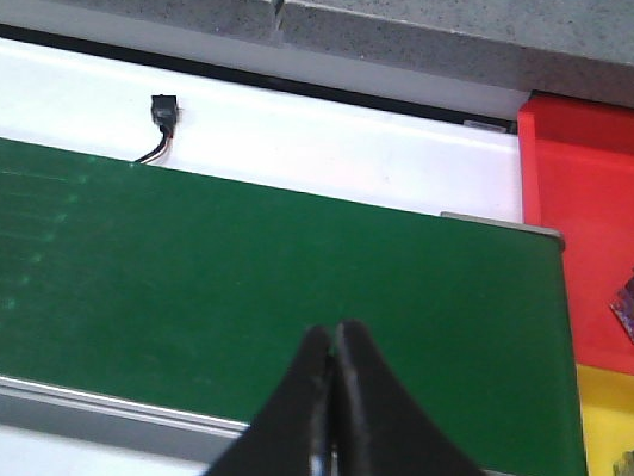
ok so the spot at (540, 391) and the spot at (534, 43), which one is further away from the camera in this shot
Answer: I think the spot at (534, 43).
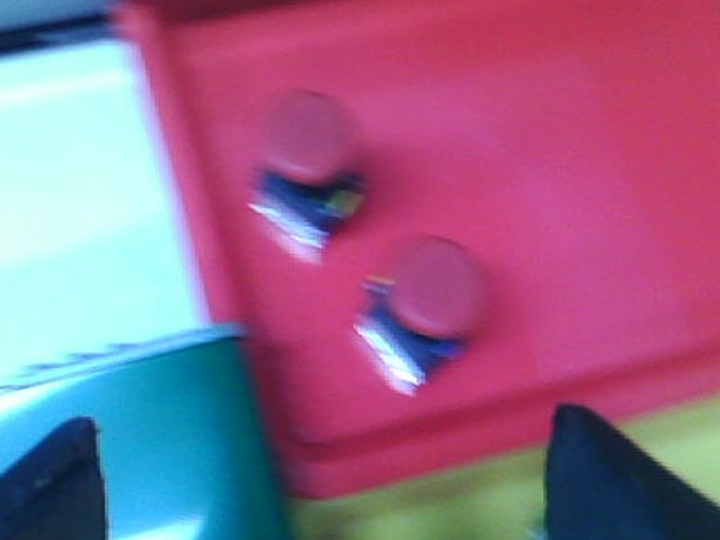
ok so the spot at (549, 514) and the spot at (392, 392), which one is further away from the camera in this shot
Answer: I think the spot at (392, 392).
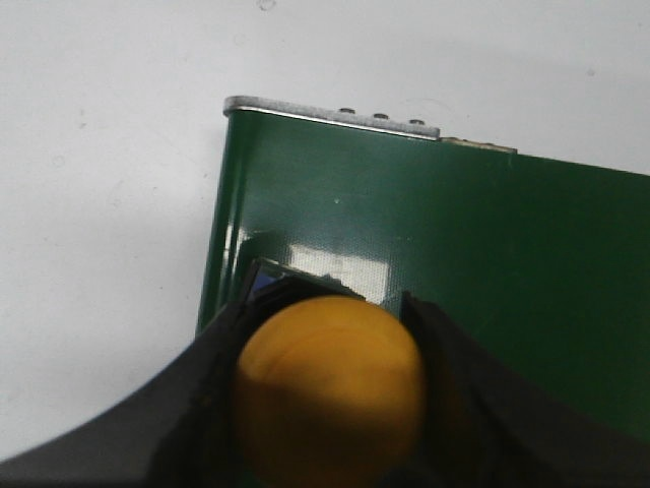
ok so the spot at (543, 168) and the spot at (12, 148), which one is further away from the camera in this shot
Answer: I think the spot at (12, 148).
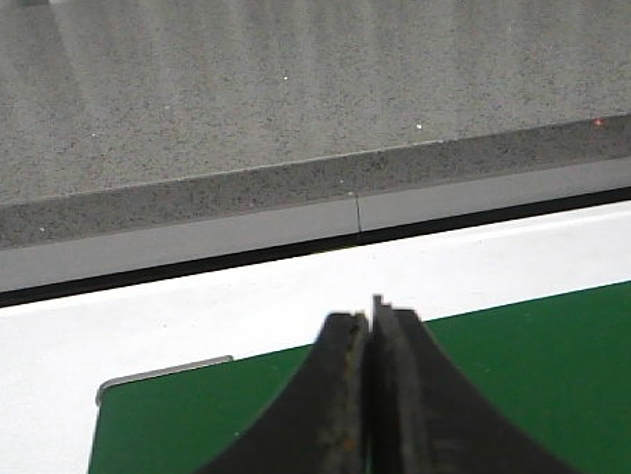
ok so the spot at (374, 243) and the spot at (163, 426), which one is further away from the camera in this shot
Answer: I think the spot at (374, 243).
